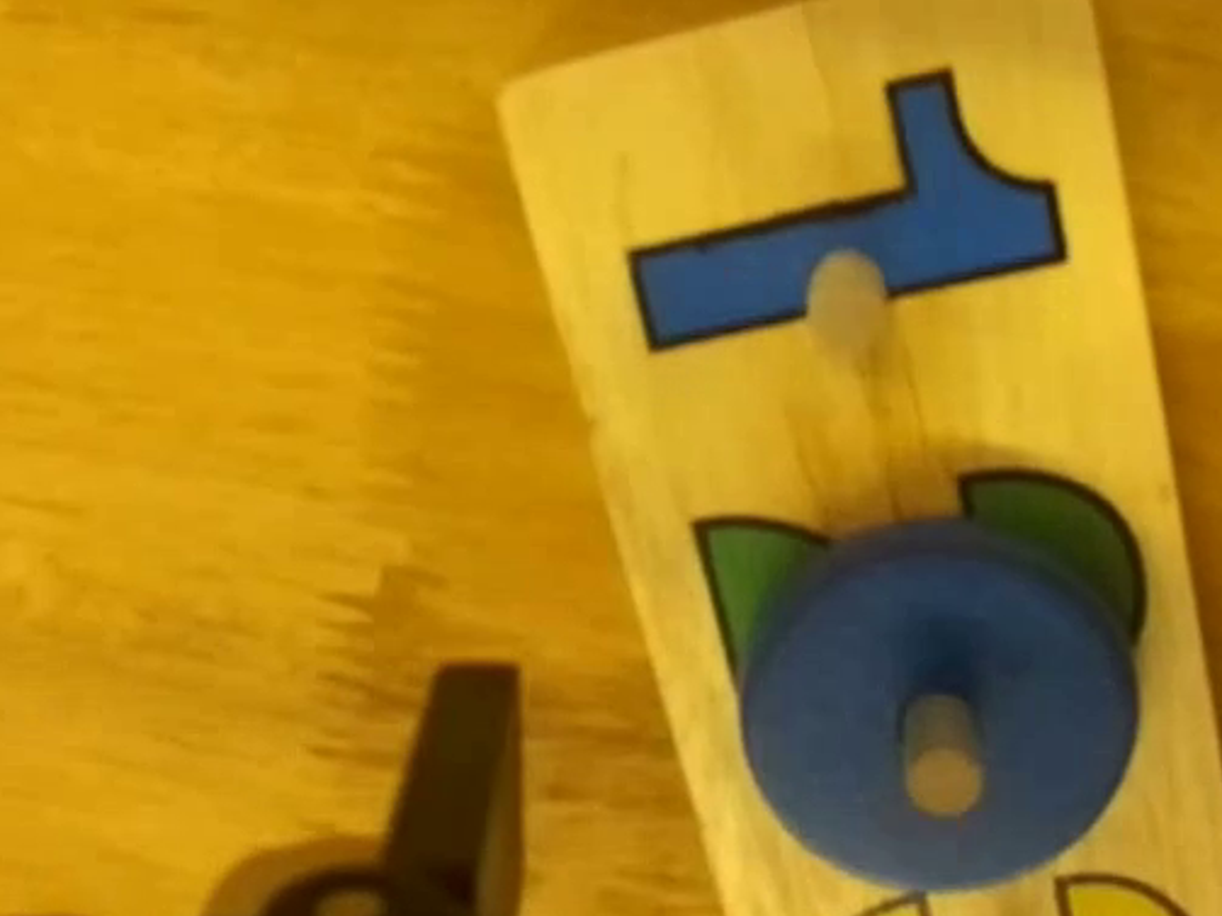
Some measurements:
Determine whether the blue disc at column 929, row 613 is narrower than 75 mm. (Y/N) Answer: Y
Let me know the depth of the blue disc at column 929, row 613. Answer: 171 mm
